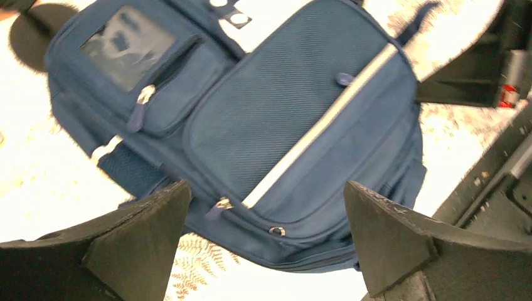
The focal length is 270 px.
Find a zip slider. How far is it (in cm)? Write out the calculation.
Location: (135, 121)
Endpoints: (132, 132), (149, 85)
Apparent size = sqrt((149 - 132)^2 + (132 - 85)^2) = 50 px
True size: about 4.9 cm
Depth = focal length * true size / apparent size = 270 * 4.9 / 50 = 26.5 cm
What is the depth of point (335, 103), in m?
0.264
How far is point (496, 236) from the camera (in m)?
0.342
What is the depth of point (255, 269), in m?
0.324
